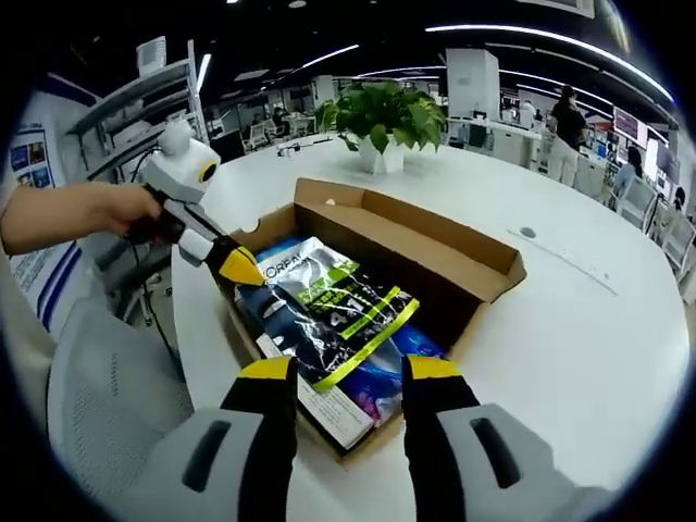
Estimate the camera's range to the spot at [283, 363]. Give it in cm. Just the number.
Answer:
9.6
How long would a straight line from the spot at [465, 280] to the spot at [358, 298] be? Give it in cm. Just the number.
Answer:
10.0
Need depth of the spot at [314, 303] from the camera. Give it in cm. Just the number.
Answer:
20.0
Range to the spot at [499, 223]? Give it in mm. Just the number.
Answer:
390
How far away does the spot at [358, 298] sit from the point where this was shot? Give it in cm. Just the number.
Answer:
20.3
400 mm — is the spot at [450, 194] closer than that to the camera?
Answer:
no
